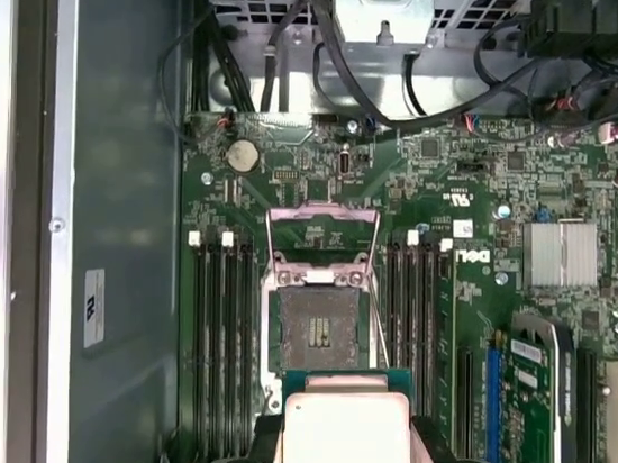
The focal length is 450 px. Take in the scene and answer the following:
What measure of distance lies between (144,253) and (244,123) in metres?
0.11

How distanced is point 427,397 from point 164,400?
6.63 inches

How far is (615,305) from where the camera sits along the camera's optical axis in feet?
0.95

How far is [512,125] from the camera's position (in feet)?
0.97

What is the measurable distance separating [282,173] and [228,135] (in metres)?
0.04

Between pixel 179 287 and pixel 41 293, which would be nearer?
pixel 41 293

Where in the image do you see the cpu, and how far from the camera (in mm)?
[343, 444], 145 mm

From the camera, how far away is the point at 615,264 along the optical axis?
0.29 meters

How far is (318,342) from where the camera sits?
0.937ft

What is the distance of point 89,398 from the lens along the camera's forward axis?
17.6 cm

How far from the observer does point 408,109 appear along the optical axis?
0.31 m

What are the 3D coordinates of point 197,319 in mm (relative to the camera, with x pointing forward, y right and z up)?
(286, -72, -57)

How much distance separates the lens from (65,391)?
0.14 meters

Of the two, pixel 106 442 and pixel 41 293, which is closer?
pixel 41 293

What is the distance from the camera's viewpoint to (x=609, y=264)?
0.958ft

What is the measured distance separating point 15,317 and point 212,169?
0.562ft

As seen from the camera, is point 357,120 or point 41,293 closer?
point 41,293

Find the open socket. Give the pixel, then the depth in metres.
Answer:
(318, 327), 0.286 metres

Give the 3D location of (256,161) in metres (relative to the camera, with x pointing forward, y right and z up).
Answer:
(0.290, -0.033, 0.045)
